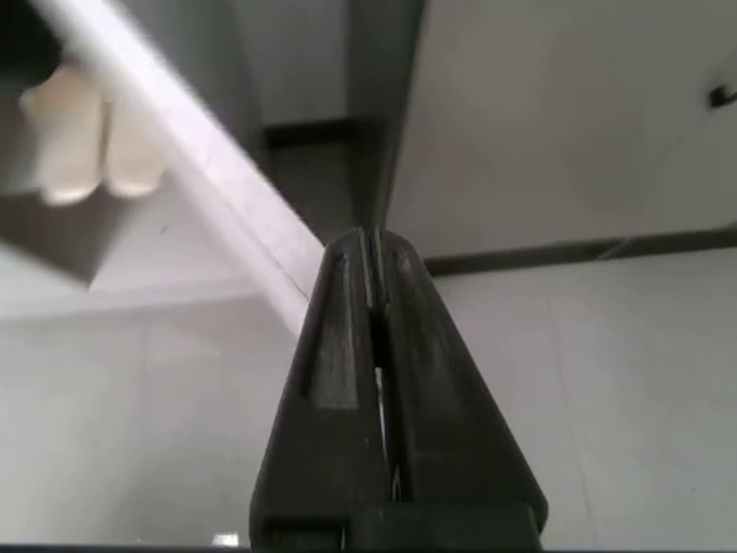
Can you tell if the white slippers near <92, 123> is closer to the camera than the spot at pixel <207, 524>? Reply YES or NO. YES
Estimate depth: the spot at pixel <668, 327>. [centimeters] 106.4
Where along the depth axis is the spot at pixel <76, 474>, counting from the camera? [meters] 1.002
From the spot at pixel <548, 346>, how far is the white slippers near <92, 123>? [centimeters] 87.4
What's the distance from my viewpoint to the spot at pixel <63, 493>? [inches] 39.0
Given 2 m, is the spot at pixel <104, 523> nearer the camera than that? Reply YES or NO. YES
